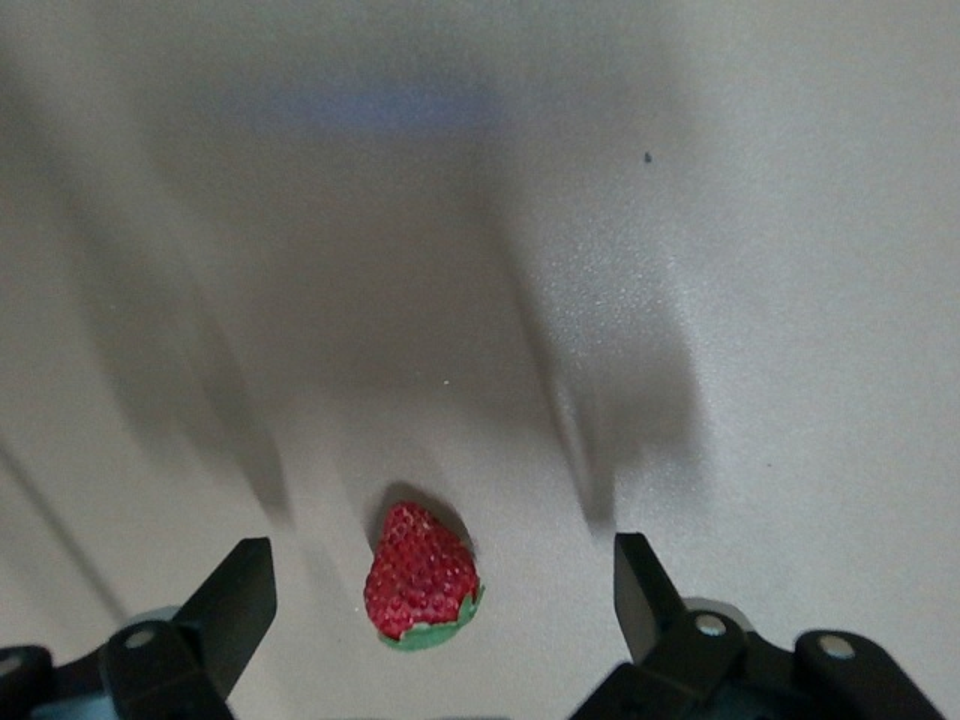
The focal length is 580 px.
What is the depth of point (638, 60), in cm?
13.2
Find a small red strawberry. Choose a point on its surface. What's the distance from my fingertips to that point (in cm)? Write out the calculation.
Where the fingertips would meet: at (445, 573), depth ~ 16.4 cm
Small red strawberry: at (422, 593), depth ~ 14.6 cm
Forward = object depth - fingertip depth = 14.6 - 16.4 = -1.8 cm
Right of the fingertips ~ -0.5 cm
Down from the fingertips ~ -0.1 cm
Total distance = sqrt(forward**2 + right**2 + down**2) = sqrt((-1.8)**2 + (-0.5)**2 + (-0.1)**2) = 1.9 cm
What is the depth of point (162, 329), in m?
0.156
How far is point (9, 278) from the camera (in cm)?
15.5
